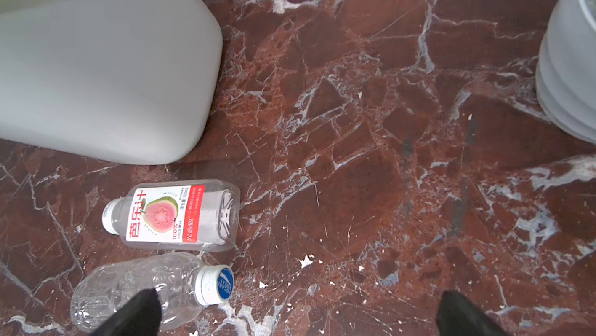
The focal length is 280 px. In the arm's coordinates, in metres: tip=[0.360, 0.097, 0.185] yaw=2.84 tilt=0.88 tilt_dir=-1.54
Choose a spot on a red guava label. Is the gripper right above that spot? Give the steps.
Red guava label: at (172, 214)
Going straight down, the gripper lands at: (365, 270)
Offset right in the image ~ -0.178 m
Offset up in the image ~ 0.049 m
Image right, in the arm's axes = (cos(yaw), sin(yaw)) = (cos(2.84), sin(2.84)) = (-0.955, 0.297)
Image up, in the arm's axes = (-sin(yaw), cos(yaw)) = (-0.297, -0.955)
Move = offset right * image right + offset up * image up = -0.178 * (-0.955, 0.297) + 0.049 * (-0.297, -0.955) = (0.155, -0.100) m
New position = tip + move = (0.360, 0.097) + (0.155, -0.100) = (0.515, -0.003) m
Length of the move = sqrt(0.155**2 + (-0.100)**2) = 0.184 m
Lined up (within 0.02 m)? 0.184 >= 0.02, so no
